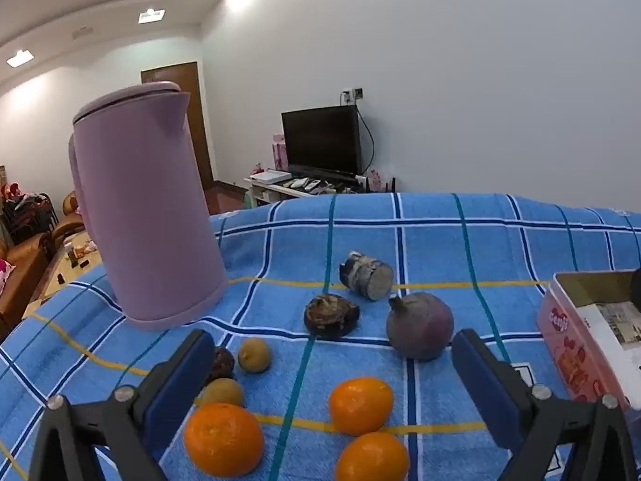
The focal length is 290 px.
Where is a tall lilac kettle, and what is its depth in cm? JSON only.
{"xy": [146, 211], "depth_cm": 21.1}
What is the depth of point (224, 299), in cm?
28.8
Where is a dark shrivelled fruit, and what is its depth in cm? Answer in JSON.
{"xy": [331, 314], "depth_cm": 22.3}
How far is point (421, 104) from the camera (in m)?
1.353
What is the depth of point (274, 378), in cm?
19.3
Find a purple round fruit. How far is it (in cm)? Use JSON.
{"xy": [418, 326], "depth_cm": 18.4}
